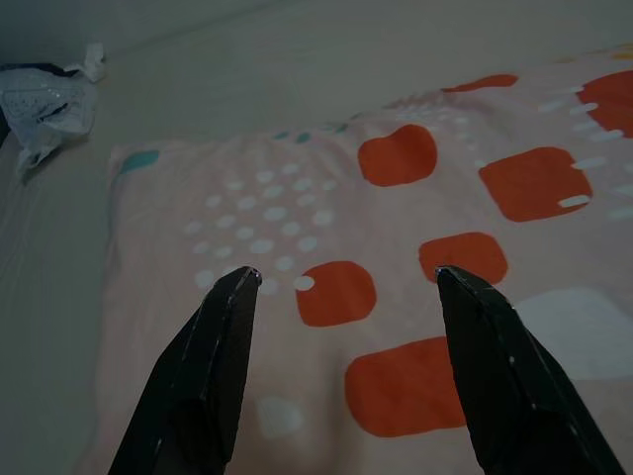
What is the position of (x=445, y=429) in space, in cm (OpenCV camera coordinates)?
(6.7, 10.0, 20.9)

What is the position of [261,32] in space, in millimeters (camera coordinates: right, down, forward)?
(-107, -396, 777)

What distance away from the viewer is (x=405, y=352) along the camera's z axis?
0.739 feet

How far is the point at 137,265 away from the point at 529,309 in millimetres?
263

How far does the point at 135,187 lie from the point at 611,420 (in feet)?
1.20

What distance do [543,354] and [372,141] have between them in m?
0.27

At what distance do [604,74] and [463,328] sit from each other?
0.30 m

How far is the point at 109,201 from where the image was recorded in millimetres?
365

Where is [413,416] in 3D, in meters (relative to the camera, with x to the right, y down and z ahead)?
(0.051, 0.094, 0.213)

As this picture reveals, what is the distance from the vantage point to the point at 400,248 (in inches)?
10.10

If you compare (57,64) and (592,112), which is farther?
(57,64)

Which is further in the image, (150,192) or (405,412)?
(150,192)

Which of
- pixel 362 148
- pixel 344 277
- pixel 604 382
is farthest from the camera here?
pixel 362 148

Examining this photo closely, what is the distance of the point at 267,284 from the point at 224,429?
19.1cm

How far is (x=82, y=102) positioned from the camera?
2.445 ft

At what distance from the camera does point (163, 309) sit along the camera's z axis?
0.28m

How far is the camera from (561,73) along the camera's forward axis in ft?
1.01

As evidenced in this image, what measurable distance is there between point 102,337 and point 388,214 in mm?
217

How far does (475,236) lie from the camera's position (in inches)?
9.71

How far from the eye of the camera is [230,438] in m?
0.08

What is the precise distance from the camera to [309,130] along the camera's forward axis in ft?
1.23

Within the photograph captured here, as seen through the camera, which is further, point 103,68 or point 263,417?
point 103,68

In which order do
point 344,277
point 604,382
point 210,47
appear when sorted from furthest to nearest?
point 210,47
point 344,277
point 604,382
